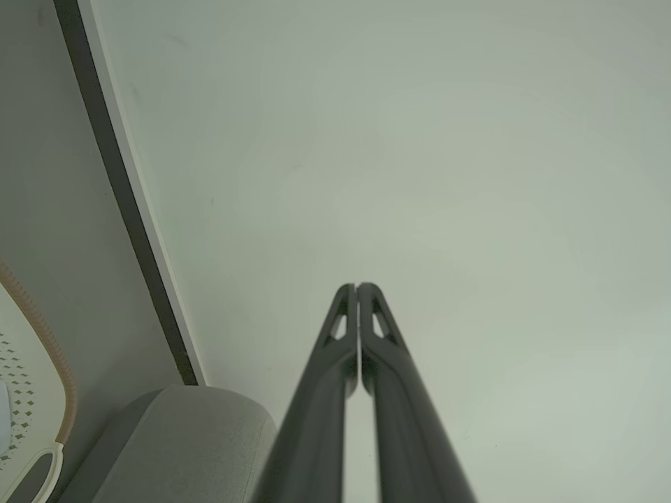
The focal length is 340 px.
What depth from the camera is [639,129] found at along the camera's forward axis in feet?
1.887

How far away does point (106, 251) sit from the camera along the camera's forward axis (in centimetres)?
68.4

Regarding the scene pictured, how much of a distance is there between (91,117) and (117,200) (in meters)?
0.158

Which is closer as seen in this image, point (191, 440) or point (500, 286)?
point (191, 440)

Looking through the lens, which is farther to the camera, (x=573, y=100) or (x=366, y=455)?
(x=366, y=455)

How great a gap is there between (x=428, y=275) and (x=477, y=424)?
556 mm

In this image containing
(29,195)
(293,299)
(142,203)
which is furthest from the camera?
(293,299)

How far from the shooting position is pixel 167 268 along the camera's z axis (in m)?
0.771

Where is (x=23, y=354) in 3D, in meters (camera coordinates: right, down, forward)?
(-0.362, 0.120, 0.391)

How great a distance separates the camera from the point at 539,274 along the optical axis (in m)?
0.727

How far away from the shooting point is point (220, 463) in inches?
22.25

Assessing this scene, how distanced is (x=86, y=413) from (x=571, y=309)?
40.77 inches

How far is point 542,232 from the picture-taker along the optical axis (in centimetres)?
68.3

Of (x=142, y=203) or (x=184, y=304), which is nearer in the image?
(x=142, y=203)

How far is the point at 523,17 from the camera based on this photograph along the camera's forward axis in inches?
20.57

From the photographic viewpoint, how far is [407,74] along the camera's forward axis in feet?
1.879

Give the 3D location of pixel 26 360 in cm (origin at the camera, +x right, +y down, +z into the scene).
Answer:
(-36.2, 12.7, 39.5)

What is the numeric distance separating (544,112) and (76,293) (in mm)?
882

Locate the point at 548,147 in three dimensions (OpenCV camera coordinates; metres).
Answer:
(0.387, -0.190, 0.607)

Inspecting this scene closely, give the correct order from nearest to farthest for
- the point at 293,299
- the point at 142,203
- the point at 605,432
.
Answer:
the point at 142,203 < the point at 293,299 < the point at 605,432

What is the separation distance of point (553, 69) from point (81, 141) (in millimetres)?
821

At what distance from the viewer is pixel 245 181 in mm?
678

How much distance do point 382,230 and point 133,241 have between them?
21.13 inches
